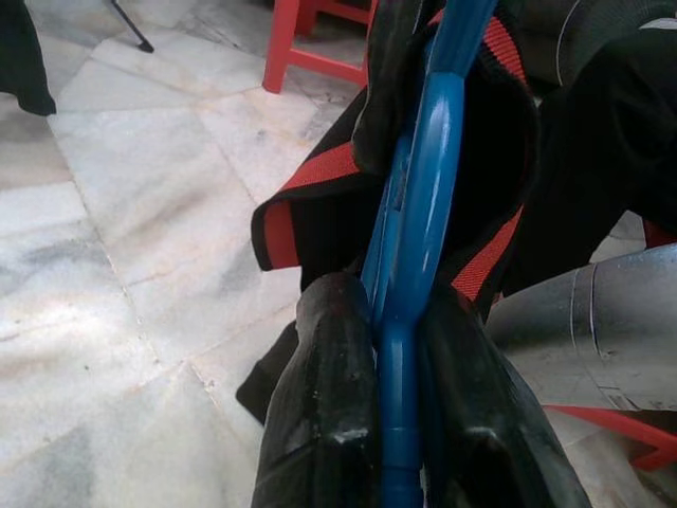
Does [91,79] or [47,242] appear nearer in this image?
[47,242]

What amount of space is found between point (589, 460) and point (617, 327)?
739mm

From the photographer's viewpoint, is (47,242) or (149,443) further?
(47,242)

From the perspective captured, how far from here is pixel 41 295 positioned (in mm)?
781

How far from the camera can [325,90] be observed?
1235 millimetres

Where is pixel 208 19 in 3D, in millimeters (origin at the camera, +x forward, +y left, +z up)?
(1334, 421, 741)

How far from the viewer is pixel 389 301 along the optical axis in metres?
0.07

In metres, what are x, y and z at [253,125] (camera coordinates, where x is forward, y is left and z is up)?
(1.106, 0.232, 0.337)

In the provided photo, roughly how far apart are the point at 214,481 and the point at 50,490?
0.23m

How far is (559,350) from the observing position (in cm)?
28.5

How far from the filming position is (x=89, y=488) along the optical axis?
636 millimetres

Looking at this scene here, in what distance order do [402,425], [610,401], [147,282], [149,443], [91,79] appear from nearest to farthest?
[402,425] → [610,401] → [149,443] → [147,282] → [91,79]

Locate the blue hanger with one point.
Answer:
[423, 191]

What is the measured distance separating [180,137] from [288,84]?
36.2 cm

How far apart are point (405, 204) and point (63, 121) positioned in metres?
1.20

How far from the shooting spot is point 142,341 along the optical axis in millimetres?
766

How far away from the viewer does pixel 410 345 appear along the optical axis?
0.07 m

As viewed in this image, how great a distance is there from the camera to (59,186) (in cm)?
91.0
